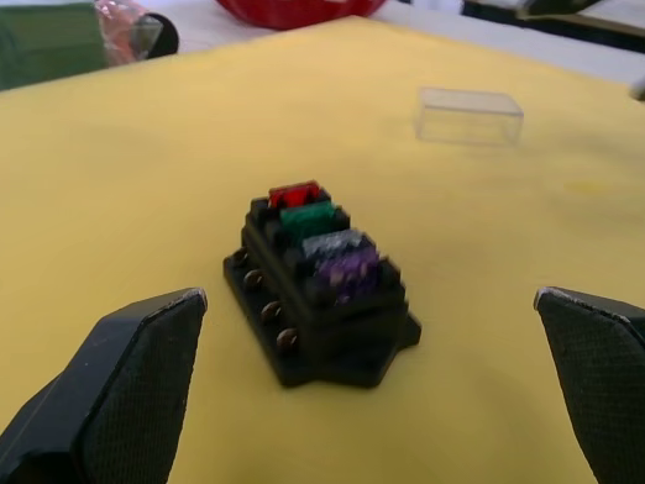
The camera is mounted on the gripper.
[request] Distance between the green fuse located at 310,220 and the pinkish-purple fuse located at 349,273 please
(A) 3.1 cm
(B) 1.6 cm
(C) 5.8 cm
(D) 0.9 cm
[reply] A
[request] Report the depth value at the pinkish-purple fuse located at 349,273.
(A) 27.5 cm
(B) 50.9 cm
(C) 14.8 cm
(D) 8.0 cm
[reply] C
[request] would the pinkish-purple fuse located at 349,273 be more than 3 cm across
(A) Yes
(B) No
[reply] B
